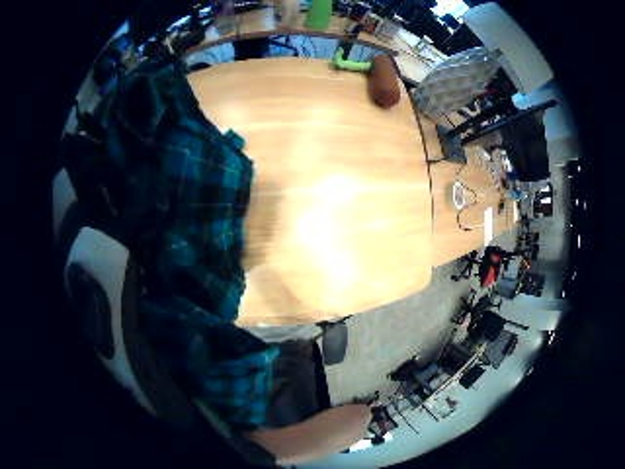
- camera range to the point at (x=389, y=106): 33 cm
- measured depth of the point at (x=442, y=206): 45 cm
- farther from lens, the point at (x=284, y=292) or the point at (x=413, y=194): the point at (x=413, y=194)
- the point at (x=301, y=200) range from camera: 32 cm
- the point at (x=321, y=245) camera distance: 33 cm
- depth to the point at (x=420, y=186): 38 cm
